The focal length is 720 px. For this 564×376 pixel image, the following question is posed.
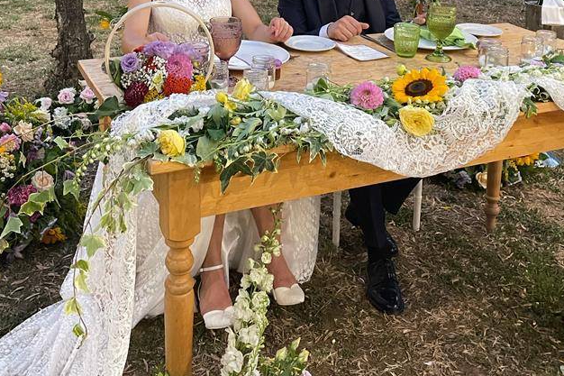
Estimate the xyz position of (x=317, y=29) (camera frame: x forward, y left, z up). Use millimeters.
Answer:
(3098, -153, 681)

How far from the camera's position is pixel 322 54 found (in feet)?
8.41

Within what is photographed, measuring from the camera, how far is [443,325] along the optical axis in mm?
2587

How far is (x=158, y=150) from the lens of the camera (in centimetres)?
158

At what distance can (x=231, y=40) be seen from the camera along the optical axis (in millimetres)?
2119

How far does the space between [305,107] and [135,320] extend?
3.65 feet

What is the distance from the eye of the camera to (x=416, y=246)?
3.13 meters

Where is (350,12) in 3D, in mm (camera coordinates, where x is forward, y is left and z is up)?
(3192, -304, 776)

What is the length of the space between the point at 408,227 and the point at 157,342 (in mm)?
1365

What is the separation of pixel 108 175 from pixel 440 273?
5.30 feet

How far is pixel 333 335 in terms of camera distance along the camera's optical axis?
2510mm

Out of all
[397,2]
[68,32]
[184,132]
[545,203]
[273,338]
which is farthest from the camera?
[397,2]

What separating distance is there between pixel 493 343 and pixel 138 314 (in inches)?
48.6

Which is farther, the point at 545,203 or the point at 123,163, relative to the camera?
the point at 545,203

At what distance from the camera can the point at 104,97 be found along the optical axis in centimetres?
204

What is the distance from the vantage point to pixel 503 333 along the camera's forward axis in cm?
255

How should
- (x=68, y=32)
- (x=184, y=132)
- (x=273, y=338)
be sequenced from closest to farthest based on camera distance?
(x=184, y=132), (x=273, y=338), (x=68, y=32)

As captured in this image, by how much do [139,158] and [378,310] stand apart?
1.39 m

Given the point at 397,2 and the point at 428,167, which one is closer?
the point at 428,167

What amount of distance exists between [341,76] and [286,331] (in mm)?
904

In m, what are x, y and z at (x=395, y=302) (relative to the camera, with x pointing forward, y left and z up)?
(2.65, -0.42, -0.42)

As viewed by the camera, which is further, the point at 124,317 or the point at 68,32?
the point at 68,32

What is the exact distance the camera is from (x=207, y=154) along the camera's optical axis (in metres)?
1.58
